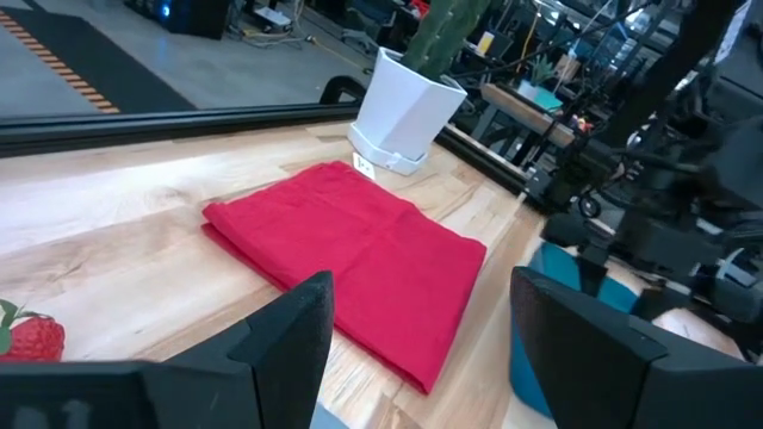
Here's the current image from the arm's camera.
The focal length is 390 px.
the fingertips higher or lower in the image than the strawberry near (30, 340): Higher.
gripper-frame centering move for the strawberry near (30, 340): 6.8 inches to the left, then 2.2 inches down.
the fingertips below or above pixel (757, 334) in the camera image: Above.
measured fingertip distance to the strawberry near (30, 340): 7.4 inches.
